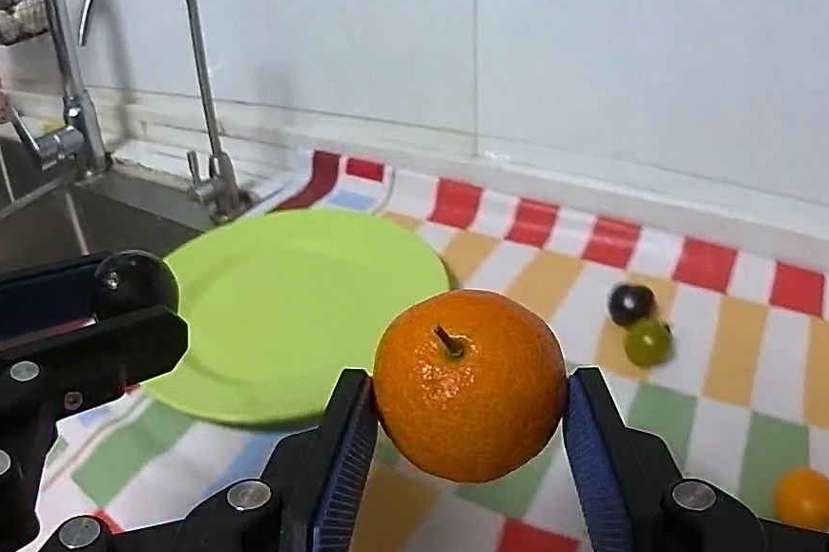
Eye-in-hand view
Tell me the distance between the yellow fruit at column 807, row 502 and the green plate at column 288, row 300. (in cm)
33.6 cm.
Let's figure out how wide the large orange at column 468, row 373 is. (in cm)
3.7 cm.
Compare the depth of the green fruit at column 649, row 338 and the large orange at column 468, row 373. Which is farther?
The green fruit.
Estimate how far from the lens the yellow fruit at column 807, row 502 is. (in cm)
21.7 cm.
